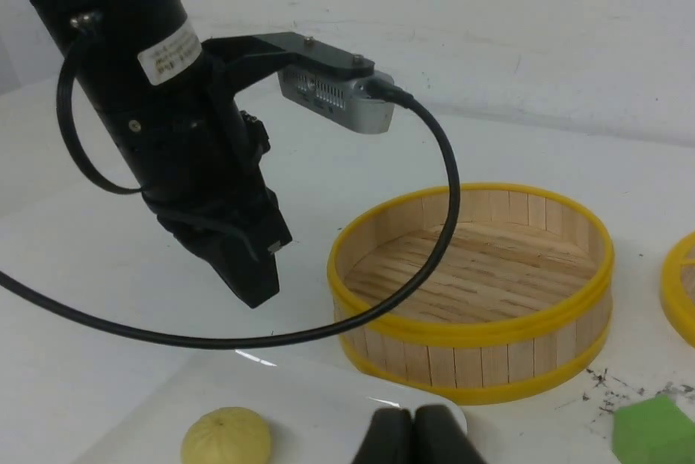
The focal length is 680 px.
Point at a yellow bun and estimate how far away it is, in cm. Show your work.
Location: (227, 442)
Edges: (181, 448), (270, 448)
Apparent size = 270 − 181 = 89 px
Physical size ≈ 5.6 cm
Depth = focal length × physical size / apparent size = 680 × 5.6 / 89 = 42.8 cm
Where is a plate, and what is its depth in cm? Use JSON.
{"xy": [317, 401], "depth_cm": 49.0}
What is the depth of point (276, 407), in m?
0.492
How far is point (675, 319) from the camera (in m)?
0.512
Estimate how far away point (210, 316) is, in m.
0.613
